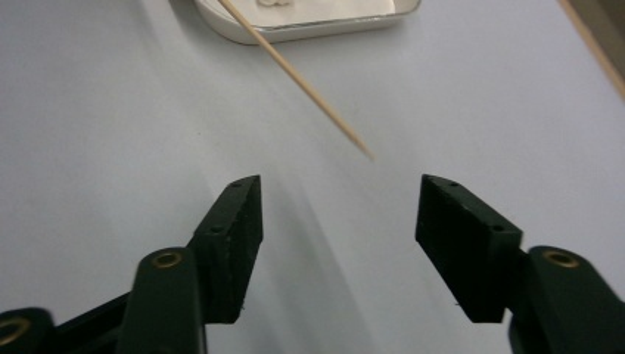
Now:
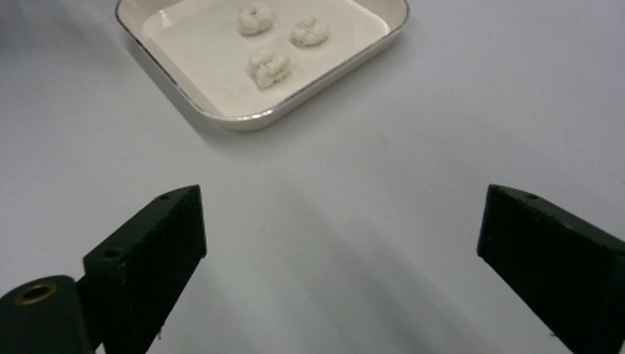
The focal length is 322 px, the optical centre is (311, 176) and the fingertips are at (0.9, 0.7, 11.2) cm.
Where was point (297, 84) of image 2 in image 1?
[295, 17]
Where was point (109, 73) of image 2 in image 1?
out of view
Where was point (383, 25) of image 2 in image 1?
[390, 3]
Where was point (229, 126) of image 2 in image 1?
[215, 24]
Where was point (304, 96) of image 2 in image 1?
[301, 32]
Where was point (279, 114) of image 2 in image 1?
[270, 37]
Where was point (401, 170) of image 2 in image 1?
[361, 141]
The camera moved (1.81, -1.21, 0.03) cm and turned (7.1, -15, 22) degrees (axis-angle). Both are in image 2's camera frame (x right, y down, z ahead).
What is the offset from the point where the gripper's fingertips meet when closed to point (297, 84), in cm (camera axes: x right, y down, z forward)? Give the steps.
Match in image 1: (295, 17)
Lens distortion: small
With the camera's turn undone = (295, 17) rotated by (-7.1, 15, -22) degrees = (328, 64)
Disparity in x = 328 - 297 = 31 px
Pixels from centre = 328 - 311 = 17 px
Depth = (focal length × move right - pixels from centre × move ahead) / disparity = (322 × 1.81 - 17 × 0.03) / 31 = (582.82 - 0.51) / 31 = 582.31 / 31 = 18.8 cm
Right of the camera = (x - centre x) × depth / focal length = (297 - 311) × 18.8 / 322 = -0.8 cm
Down from the camera = (y - centre y) × depth / focal length = (84 - 176) × 18.8 / 322 = -5.4 cm
Offset = (right, down, depth) - fingertips = (-0.8, -5.4, 18.8) - (0.9, 0.7, 11.2) = (-1.7, -6.1, 7.6) cm
Is that point where the fingertips would close? no
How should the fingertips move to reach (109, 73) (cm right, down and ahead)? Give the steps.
Match in image 1: out of view, so can't triangulate
Depth ≈ 20.0 cm
Right of the camera ≈ -12.7 cm
Down from the camera ≈ -6.5 cm
Offset = (right, down, depth) - fingertips = (-12.7, -6.5, 20.0) - (0.9, 0.7, 11.2) = (-13.6, -7.2, 8.8) cm
Is that point where the fingertips would close? no
